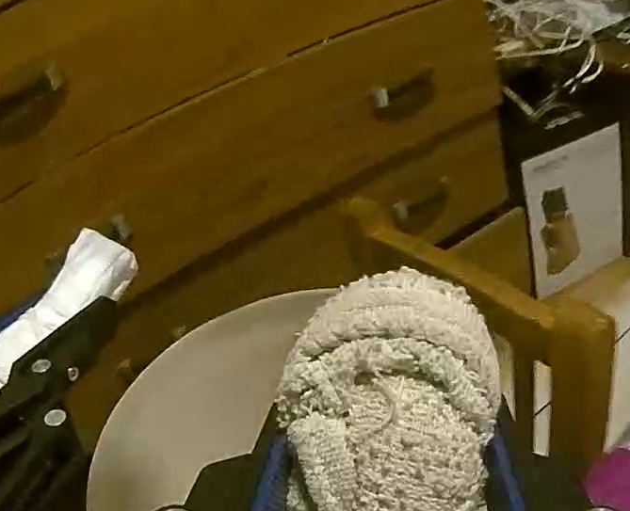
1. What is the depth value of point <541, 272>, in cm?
Roughly 97.3 cm
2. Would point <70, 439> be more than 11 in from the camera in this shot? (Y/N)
N
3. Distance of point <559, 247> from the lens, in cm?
Roughly 96.1 cm
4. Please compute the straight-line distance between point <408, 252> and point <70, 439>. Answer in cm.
Roughly 30.7 cm
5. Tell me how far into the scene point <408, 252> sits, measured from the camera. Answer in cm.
Roughly 41.5 cm
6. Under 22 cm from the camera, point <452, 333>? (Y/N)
Y
